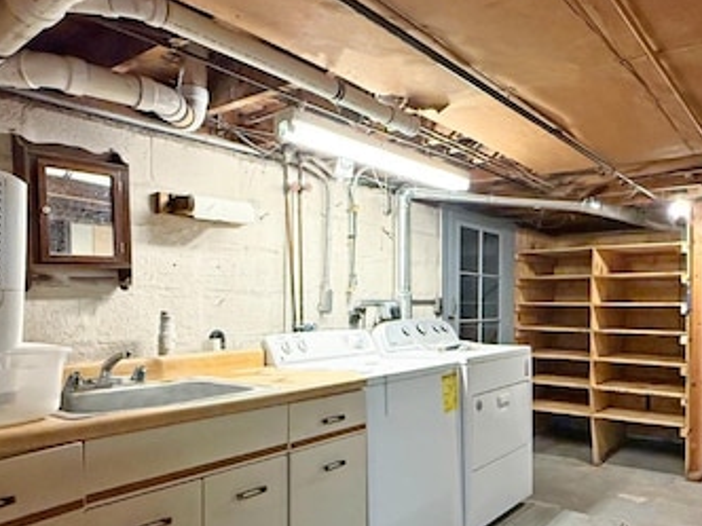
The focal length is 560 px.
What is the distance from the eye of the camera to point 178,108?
2.28m

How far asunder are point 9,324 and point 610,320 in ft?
14.8

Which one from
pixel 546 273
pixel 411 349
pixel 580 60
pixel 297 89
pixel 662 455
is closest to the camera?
pixel 580 60

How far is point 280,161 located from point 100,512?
1.93 m

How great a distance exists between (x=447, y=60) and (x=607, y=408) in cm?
389

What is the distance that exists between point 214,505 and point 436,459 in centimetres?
114

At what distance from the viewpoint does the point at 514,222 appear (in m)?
5.07

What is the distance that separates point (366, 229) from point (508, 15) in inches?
82.0

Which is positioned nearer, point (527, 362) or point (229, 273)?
point (229, 273)

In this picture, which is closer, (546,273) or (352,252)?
(352,252)

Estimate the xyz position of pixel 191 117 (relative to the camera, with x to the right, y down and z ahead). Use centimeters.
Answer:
(-57, -54, 234)

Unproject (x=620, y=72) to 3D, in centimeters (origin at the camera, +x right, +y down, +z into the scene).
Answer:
(93, -65, 185)

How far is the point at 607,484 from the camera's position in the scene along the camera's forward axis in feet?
12.3

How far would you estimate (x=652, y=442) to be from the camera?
4699mm

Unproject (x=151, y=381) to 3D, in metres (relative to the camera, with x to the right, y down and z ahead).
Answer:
(-0.76, 0.48, 2.39)

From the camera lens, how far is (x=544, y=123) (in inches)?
94.2

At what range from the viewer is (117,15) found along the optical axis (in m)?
1.59

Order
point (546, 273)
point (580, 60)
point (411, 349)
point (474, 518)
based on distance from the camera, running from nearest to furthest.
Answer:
1. point (580, 60)
2. point (474, 518)
3. point (411, 349)
4. point (546, 273)

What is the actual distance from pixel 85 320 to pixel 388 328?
1.57m

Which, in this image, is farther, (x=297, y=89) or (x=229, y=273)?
(x=229, y=273)

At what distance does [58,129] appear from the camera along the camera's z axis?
2357 mm

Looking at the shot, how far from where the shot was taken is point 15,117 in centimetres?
226

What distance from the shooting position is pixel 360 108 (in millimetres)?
2208
